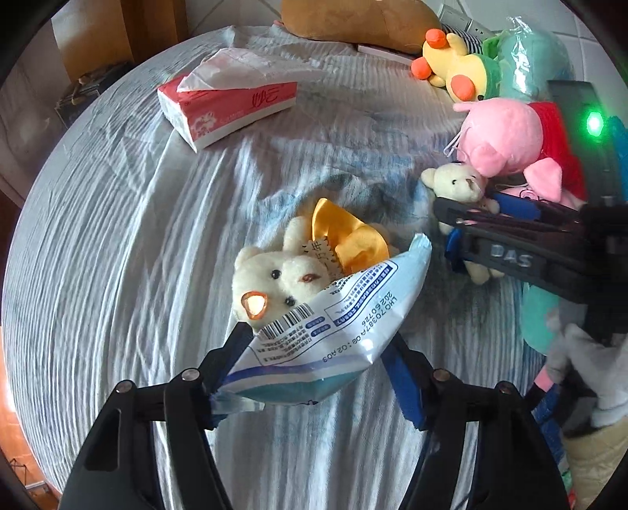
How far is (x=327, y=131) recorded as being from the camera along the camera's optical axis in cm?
20.6

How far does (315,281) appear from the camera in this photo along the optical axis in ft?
0.380

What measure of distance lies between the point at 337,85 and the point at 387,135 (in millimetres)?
106

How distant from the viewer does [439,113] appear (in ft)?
0.853

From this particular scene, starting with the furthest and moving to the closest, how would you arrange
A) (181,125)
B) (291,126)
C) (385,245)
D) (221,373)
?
(291,126), (181,125), (385,245), (221,373)

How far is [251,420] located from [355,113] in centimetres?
29.3

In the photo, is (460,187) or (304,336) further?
(460,187)

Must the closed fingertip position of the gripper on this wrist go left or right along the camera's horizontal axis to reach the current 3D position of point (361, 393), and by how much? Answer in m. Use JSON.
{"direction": "right", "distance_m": 0.030}

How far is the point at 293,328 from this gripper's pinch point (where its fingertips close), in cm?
4.1

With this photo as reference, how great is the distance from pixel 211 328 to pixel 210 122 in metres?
0.159

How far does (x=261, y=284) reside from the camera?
0.118 m

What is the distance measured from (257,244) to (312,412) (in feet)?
0.375

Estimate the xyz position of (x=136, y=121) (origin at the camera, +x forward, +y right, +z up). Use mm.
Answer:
(189, -212, 173)

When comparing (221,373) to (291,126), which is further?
(291,126)

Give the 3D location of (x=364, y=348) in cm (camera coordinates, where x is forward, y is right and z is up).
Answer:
(8.5, 1.9, -3.1)

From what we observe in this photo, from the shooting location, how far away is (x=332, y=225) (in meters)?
0.140

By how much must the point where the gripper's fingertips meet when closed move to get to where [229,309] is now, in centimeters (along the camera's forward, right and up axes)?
(1.3, -5.3, 0.8)

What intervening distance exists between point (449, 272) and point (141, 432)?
21.2 cm

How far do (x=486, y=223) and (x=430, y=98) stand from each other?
0.298m

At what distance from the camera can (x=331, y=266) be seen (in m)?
0.130

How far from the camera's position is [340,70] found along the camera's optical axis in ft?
0.858

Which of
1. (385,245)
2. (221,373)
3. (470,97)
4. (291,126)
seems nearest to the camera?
(221,373)

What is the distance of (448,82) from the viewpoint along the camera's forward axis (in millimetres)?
256

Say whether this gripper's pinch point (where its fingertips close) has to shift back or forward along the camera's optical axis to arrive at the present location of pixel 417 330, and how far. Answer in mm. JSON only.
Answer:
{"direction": "forward", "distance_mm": 24}

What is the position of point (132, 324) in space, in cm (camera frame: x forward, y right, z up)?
(12.9, -12.5, -4.0)

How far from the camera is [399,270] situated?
0.091 m

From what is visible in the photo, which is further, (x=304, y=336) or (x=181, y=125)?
(x=181, y=125)
